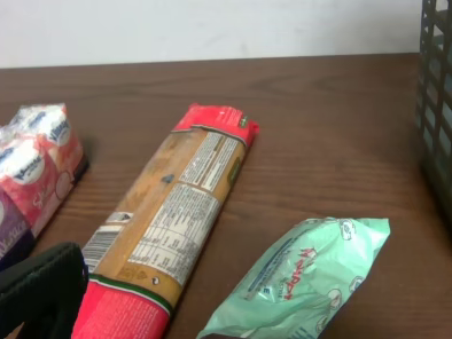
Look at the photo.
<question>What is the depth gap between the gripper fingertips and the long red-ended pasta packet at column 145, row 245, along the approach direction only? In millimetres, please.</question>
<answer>Roughly 135 millimetres.</answer>
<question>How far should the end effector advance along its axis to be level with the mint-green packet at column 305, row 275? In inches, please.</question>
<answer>Roughly 3.6 inches.</answer>
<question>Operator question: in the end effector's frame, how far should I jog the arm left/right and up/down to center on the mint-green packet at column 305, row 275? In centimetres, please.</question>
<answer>2.6 centimetres to the right; 10.3 centimetres down.</answer>
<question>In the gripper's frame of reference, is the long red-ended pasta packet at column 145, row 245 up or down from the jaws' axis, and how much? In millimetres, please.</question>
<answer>119 millimetres down.</answer>
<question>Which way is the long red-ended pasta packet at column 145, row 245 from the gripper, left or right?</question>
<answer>Left.</answer>
